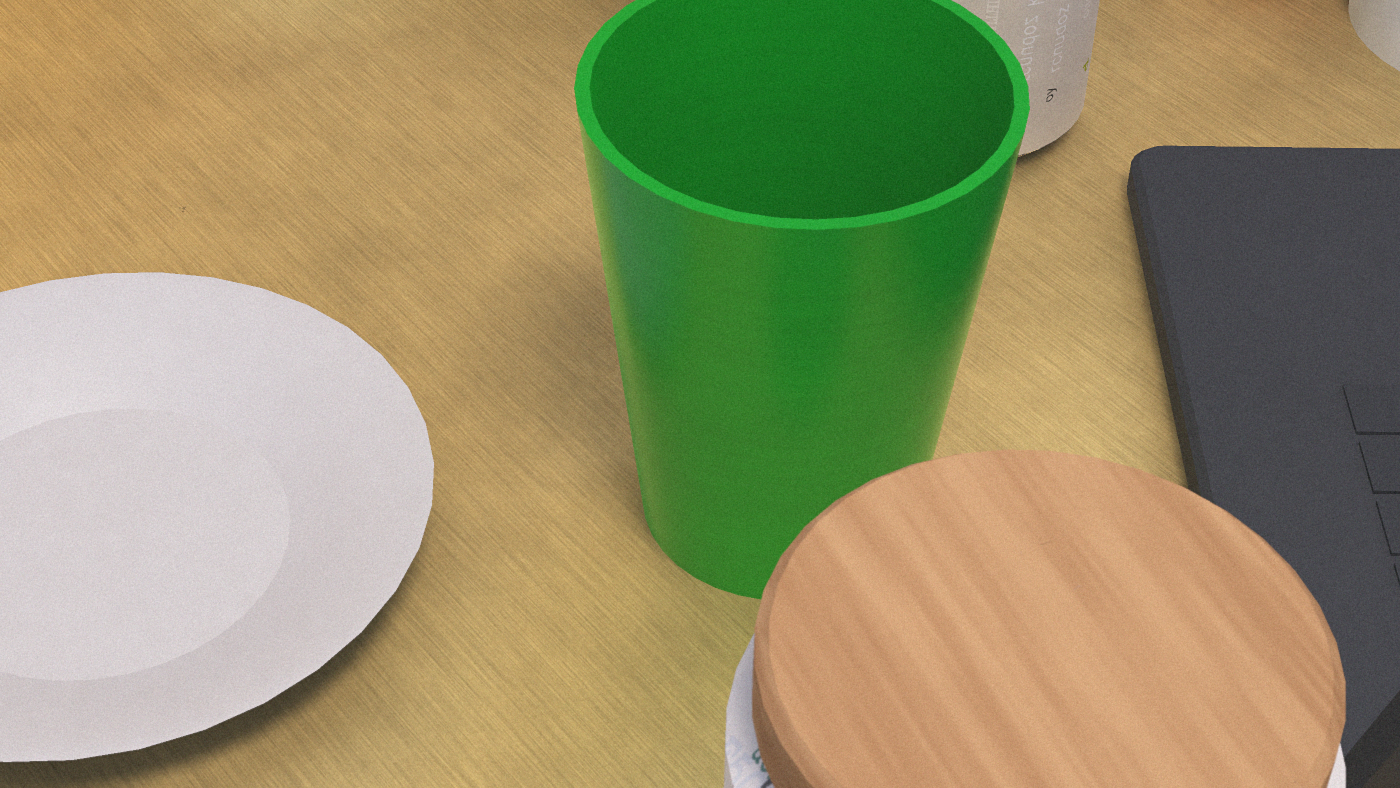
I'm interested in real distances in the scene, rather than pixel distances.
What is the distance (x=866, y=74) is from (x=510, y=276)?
0.130 metres

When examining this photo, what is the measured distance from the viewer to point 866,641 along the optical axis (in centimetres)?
32.9

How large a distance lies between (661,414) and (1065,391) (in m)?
0.125

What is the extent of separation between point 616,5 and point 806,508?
24.1 centimetres

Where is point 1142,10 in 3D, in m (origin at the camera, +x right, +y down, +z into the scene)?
(0.128, -0.111, 0.697)

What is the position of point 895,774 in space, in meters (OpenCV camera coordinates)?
(0.025, 0.049, 0.313)

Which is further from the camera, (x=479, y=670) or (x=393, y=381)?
(x=393, y=381)

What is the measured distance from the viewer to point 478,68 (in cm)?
67.1

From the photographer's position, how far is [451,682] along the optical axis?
1.666 ft

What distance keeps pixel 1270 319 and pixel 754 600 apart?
0.491ft

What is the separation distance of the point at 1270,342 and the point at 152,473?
26.2 centimetres

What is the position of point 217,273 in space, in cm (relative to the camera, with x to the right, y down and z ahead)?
(-12.1, -3.0, 60.4)

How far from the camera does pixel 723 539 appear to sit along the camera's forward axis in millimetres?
514

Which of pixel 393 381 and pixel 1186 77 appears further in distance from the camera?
pixel 1186 77

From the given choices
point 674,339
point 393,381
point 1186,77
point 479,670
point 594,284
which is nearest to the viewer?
point 674,339

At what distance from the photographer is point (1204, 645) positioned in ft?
1.082

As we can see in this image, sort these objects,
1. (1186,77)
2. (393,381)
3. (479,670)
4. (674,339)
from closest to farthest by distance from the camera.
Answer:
(674,339), (479,670), (393,381), (1186,77)

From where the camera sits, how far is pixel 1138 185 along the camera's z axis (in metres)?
0.619

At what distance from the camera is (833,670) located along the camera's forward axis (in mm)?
326

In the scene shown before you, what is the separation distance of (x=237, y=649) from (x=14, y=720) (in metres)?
0.047

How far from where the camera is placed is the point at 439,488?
0.550 m

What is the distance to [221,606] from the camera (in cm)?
51.7
